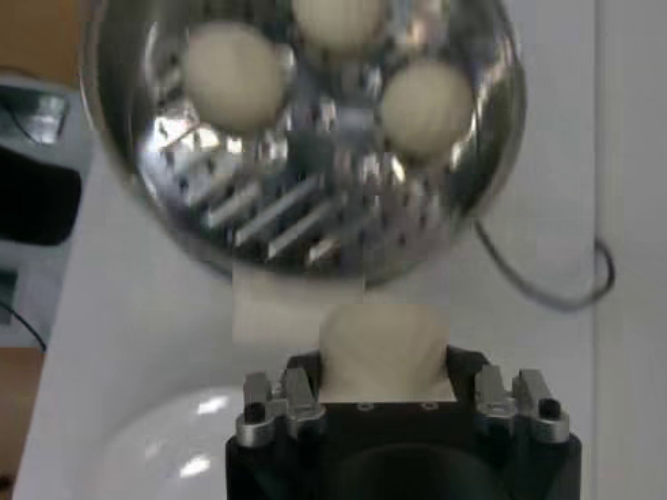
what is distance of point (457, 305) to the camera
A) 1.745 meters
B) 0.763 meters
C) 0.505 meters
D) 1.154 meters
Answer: C) 0.505 meters
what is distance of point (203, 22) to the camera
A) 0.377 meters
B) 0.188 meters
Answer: A) 0.377 meters
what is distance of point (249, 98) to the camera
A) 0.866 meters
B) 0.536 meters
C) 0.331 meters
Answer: C) 0.331 meters
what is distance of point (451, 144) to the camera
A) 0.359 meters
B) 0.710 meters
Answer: A) 0.359 meters
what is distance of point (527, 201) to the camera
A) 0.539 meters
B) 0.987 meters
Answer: A) 0.539 meters
